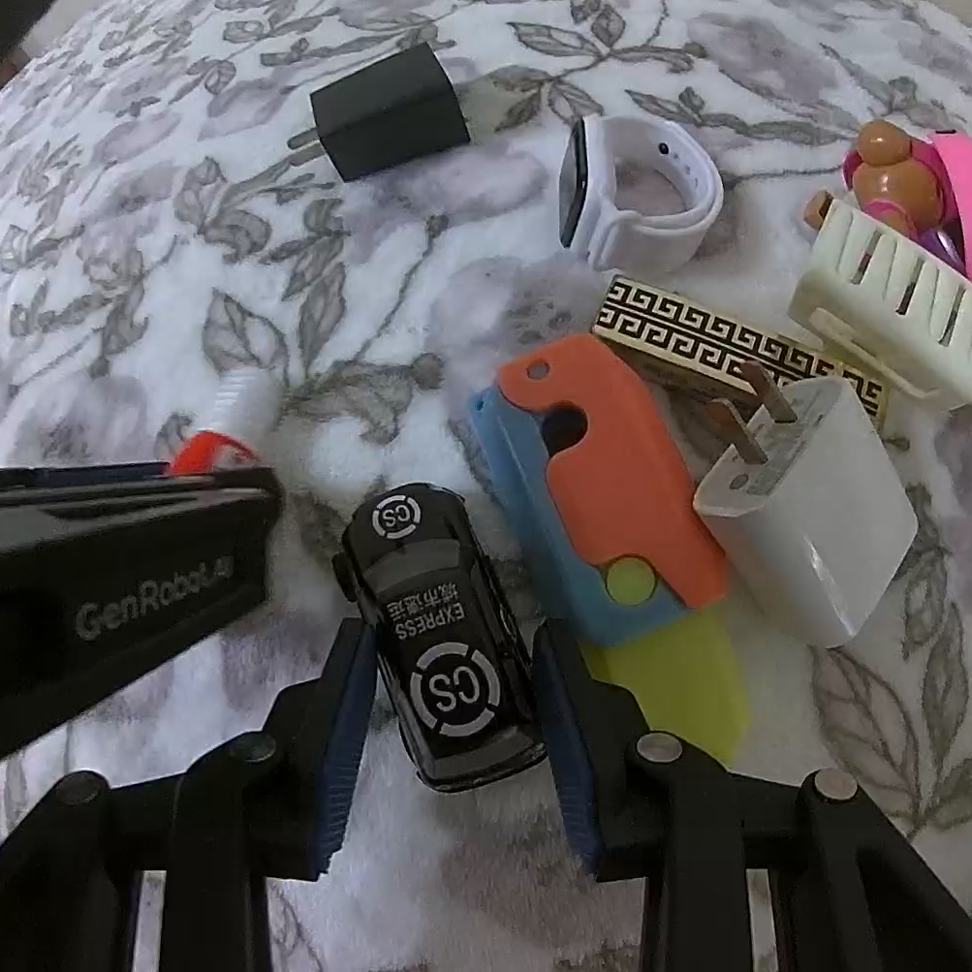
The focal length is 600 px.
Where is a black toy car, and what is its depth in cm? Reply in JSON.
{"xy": [444, 641], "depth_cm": 10.8}
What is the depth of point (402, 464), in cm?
15.7
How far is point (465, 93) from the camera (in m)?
0.206
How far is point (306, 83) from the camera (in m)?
0.235
